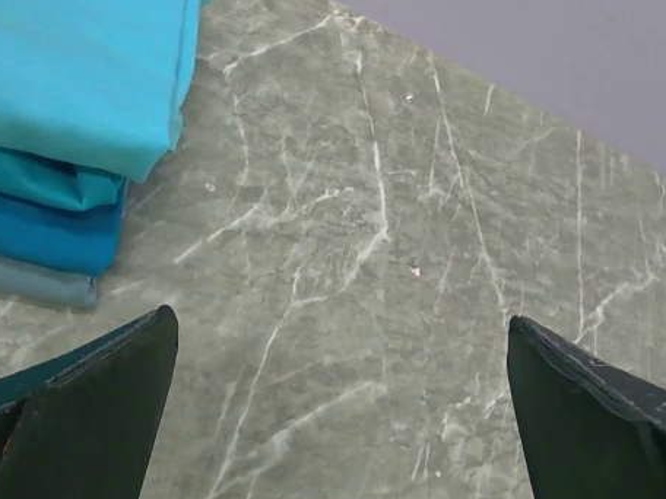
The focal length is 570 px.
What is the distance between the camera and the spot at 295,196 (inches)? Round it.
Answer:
17 in
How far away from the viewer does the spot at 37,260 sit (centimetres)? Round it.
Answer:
30 cm
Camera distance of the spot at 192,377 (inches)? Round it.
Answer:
13 in
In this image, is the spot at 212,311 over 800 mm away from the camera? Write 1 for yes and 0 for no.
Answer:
0
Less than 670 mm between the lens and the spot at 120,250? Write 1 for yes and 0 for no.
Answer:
1
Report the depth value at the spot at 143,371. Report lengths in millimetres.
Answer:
129 mm
